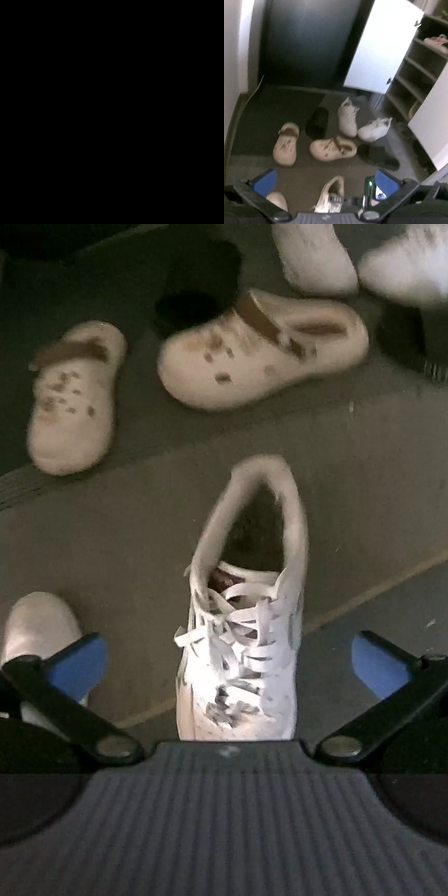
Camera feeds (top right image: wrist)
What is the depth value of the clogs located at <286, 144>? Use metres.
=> Approximately 0.689 metres.
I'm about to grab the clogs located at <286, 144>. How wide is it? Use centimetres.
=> Approximately 9.9 centimetres.
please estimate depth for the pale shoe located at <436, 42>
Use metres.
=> Approximately 0.625 metres.
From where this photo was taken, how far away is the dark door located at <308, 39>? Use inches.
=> Approximately 36.3 inches.
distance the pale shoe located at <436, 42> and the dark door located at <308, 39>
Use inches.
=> Approximately 33.9 inches.
